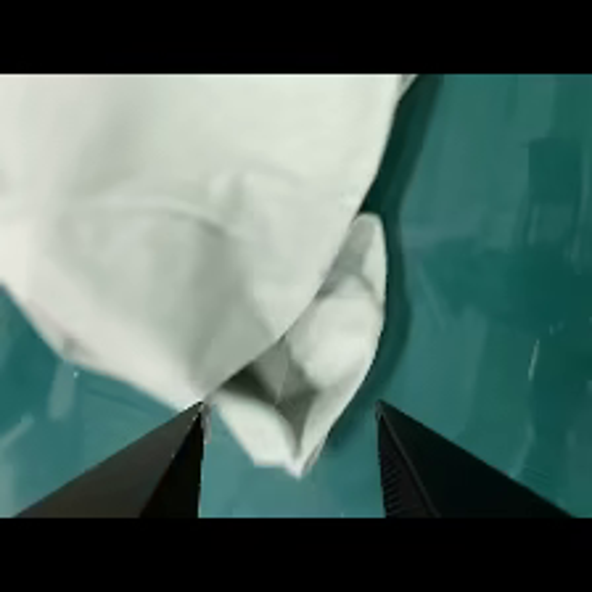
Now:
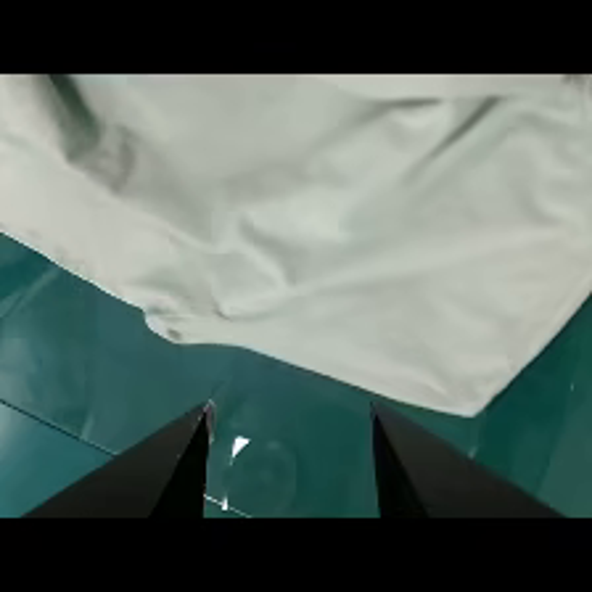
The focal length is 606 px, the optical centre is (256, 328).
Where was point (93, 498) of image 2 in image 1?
on the gripper
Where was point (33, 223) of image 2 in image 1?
out of view
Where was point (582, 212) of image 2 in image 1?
out of view
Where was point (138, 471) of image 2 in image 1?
on the gripper
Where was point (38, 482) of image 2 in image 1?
out of view
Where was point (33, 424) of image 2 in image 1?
out of view
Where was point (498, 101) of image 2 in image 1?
out of view
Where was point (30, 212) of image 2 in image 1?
out of view
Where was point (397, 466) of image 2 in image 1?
on the gripper
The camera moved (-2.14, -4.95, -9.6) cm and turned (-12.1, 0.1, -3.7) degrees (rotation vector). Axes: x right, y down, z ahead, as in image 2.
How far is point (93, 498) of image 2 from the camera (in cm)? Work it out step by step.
Same point in image 1: it moves with the camera, so can't triangulate
Estimated depth ≈ 11.0 cm
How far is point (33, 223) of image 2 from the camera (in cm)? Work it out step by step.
Same point in image 1: out of view, so can't triangulate
Estimated depth ≈ 44.7 cm
